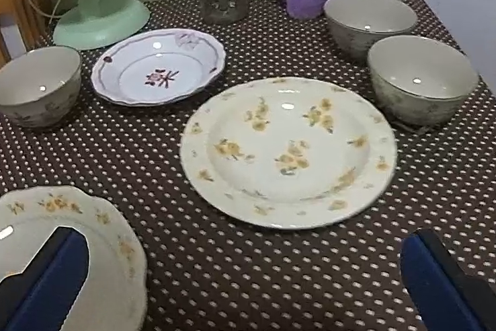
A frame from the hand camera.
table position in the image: (314, 330)
